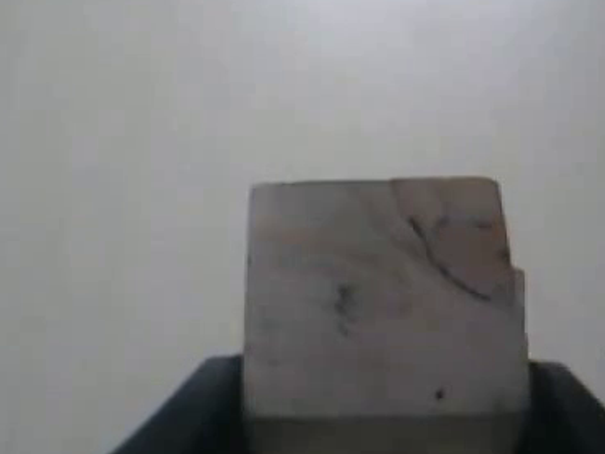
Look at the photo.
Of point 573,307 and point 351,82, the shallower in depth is point 573,307.
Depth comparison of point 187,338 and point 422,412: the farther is point 187,338.
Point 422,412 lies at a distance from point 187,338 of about 28 cm.
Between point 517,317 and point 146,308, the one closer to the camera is point 517,317.
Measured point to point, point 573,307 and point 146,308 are 20 cm apart.
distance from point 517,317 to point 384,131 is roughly 32 cm
